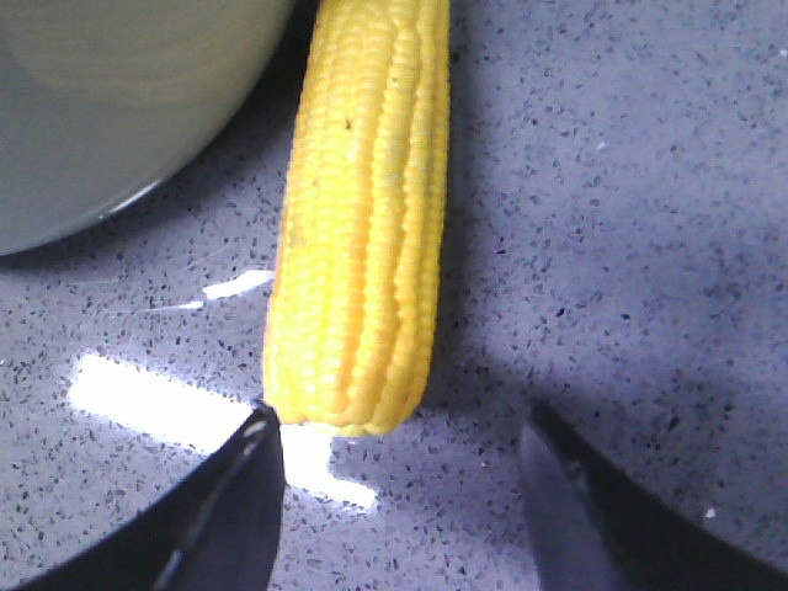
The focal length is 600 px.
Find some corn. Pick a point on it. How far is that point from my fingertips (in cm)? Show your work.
Where the fingertips would meet: pixel (402, 446), depth: about 11.7 cm
Corn: pixel (353, 298), depth: about 15.8 cm
Forward = object depth - fingertip depth = 15.8 - 11.7 = 4.1 cm
Right of the fingertips: about -1.2 cm
Down from the fingertips: about -2.8 cm
Total distance = sqrt(forward^2 + right^2 + down^2) = sqrt(4.1^2 + (-1.2)^2 + (-2.8)^2) = 5.1 cm
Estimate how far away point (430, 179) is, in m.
0.171
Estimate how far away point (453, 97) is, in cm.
21.2
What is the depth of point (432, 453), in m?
0.194
